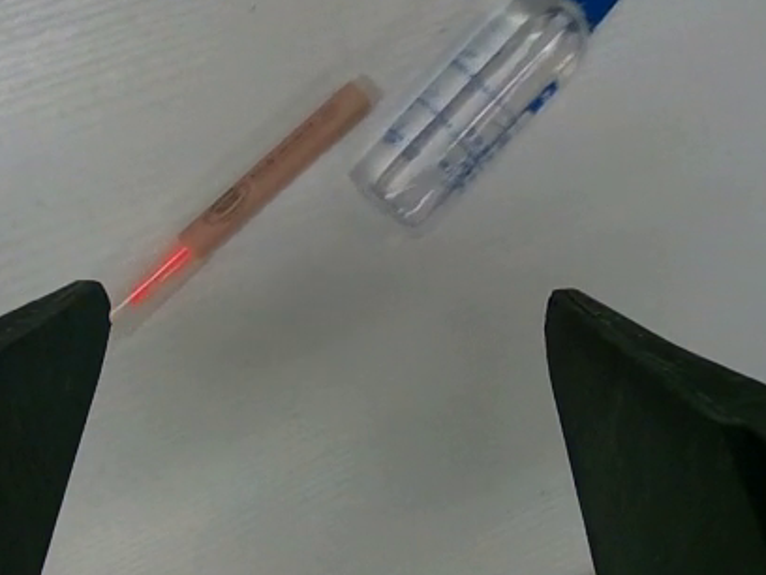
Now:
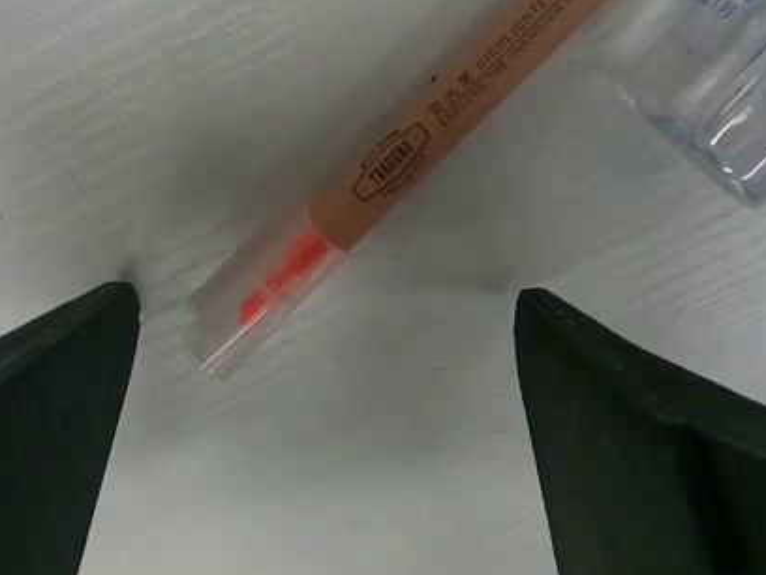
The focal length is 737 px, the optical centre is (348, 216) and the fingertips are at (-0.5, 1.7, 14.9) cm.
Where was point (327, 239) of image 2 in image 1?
[190, 250]
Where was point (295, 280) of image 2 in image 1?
[168, 280]
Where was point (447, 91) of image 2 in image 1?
[259, 168]
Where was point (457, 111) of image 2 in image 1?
[264, 179]
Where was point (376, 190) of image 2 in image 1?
[219, 219]
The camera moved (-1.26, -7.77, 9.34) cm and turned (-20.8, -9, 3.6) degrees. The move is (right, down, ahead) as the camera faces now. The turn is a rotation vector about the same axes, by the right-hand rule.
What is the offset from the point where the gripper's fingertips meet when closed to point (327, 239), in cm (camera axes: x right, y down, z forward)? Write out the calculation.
Match in image 1: (190, 250)
Lens distortion: small
Corrected for the turn = (190, 250) rotated by (20.8, 9, -3.6) degrees = (298, -17)
Disparity in y = -17 - 239 = -256 px
Pixels from centre = -17 - 216 = -233 px
Depth = (focal length · move down - pixels from centre · move ahead) / disparity = (737 · (-7.77) - (-233) · 9.34) / (-256) = (-5726.49 - (-2176.22)) / (-256) = -3550.27 / (-256) = 13.9 cm
Right of the camera = (x - centre x) · depth / focal length = (327 - 348) · 13.9 / 737 = -0.4 cm
Down from the camera = (y - centre y) · depth / focal length = (239 - 216) · 13.9 / 737 = 0.4 cm
Offset = (right, down, depth) - fingertips = (-0.4, 0.4, 13.9) - (-0.5, 1.7, 14.9) = (0.1, -1.3, -1.0) cm
Between the fingers? maybe
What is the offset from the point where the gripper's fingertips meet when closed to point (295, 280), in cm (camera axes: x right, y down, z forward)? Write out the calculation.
Match in image 1: (168, 280)
Lens distortion: small
Corrected for the turn = (168, 280) rotated by (20.8, 9, -3.6) degrees = (280, 16)
Disparity in y = 16 - 280 = -264 px
Pixels from centre = 16 - 216 = -200 px
Depth = (focal length · move down - pixels from centre · move ahead) / disparity = (737 · (-7.77) - (-200) · 9.34) / (-264) = (-5726.49 - (-1868)) / (-264) = -3858.49 / (-264) = 14.6 cm
Right of the camera = (x - centre x) · depth / focal length = (295 - 348) · 14.6 / 737 = -1.0 cm
Down from the camera = (y - centre y) · depth / focal length = (280 - 216) · 14.6 / 737 = 1.3 cm
Offset = (right, down, depth) - fingertips = (-1.0, 1.3, 14.6) - (-0.5, 1.7, 14.9) = (-0.5, -0.4, -0.3) cm
Between the fingers? yes
